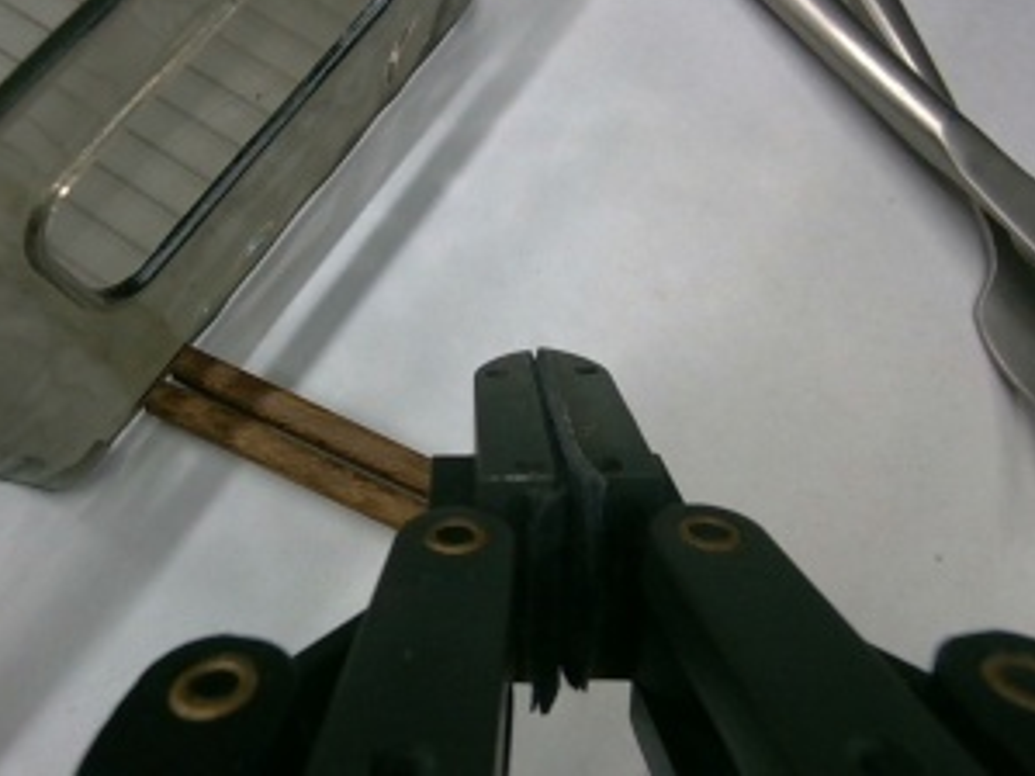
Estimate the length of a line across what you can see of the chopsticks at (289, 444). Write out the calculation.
Physical span ≈ 1.5 cm
Opposite edges: (277, 470), (310, 401)
Span in the image = √((310 - 277)² + (470 - 401)²) = 76 px
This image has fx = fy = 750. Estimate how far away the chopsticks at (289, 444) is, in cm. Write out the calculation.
Distance = focal length × physical span / span in the image = 750 × 1.5 / 76 = 14.8 cm
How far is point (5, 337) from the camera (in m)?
0.103
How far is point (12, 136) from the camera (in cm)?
8.4
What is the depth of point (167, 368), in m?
0.148
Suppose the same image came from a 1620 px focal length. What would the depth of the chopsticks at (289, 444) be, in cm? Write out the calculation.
Distance = focal length × physical span / span in the image = 1620 × 1.5 / 76 = 32.0 cm
